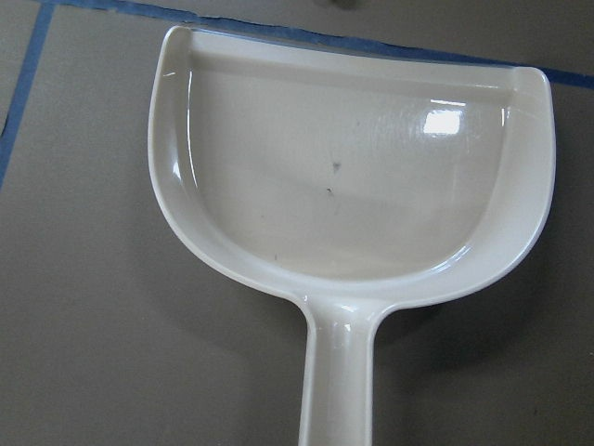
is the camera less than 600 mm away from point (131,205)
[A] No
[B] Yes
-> [B] Yes
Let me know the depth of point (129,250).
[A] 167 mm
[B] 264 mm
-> [B] 264 mm
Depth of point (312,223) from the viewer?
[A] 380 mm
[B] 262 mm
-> [B] 262 mm
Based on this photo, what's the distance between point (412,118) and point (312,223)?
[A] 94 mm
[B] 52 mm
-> [A] 94 mm
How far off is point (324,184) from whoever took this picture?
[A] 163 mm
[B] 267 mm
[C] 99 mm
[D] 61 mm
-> [B] 267 mm
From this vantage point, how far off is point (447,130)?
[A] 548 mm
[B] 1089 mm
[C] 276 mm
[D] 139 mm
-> [C] 276 mm
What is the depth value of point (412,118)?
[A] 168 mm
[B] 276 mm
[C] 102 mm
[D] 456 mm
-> [B] 276 mm
